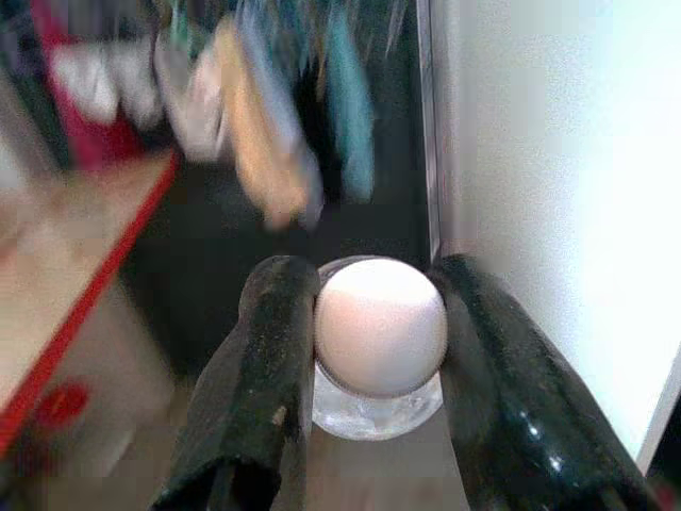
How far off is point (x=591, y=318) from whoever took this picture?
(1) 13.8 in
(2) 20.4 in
2
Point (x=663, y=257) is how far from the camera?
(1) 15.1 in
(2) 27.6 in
1
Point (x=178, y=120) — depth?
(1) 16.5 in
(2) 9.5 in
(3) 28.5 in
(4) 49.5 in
3
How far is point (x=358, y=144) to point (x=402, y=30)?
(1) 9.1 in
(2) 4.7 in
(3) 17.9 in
1
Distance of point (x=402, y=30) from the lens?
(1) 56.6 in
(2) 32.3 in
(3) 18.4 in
2
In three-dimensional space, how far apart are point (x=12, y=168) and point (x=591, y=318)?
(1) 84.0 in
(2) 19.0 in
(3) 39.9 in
3
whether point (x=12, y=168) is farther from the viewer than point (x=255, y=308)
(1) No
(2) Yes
2
